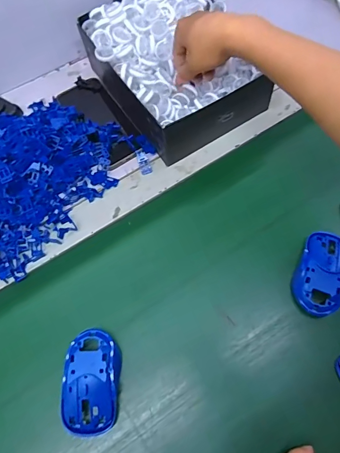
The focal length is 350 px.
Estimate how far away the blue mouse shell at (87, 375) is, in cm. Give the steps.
Edge pixels: (95, 328), (86, 436)
Real span ~ 12.3 cm
Span in pixels = sqrt((95 - 86)**2 + (436 - 328)**2) = 108 px
Distance from the camera = focal length * real span / span in pixels = 350 * 12.3 / 108 = 39.9 cm
